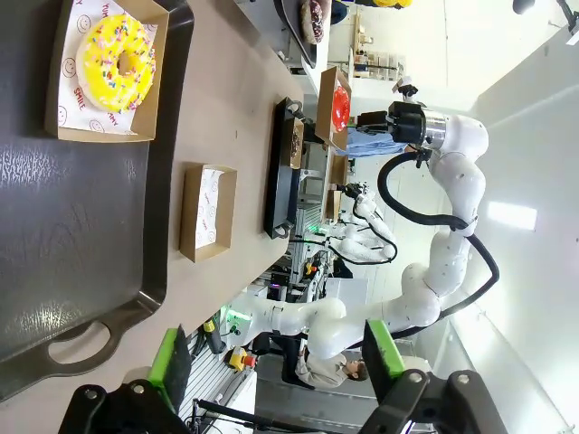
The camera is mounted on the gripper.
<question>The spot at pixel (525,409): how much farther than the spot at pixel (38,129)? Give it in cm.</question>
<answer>154.7 centimeters</answer>
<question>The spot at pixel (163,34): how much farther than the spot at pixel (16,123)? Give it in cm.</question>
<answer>10.5 centimeters</answer>
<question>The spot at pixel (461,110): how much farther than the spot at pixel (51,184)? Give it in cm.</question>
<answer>368.4 centimeters</answer>
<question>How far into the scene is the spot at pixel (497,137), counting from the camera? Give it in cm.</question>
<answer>313.9 centimeters</answer>
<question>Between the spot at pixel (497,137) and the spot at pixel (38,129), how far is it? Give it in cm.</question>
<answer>406.3 centimeters</answer>
